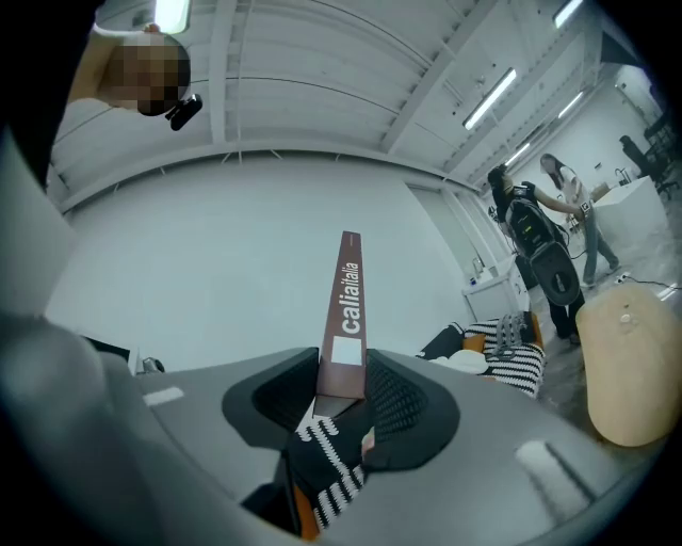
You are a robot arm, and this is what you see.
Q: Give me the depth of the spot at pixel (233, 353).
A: The camera is 65.1 centimetres from the spot at pixel (233, 353).
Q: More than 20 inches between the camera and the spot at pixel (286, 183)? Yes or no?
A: Yes.
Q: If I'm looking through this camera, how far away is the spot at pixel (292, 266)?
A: 95.2 centimetres, roughly.
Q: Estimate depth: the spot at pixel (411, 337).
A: Roughly 103.3 centimetres.
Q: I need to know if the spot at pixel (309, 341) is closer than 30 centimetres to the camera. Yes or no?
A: No.
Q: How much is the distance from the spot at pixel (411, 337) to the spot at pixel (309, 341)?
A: It comes to 70.5 centimetres.
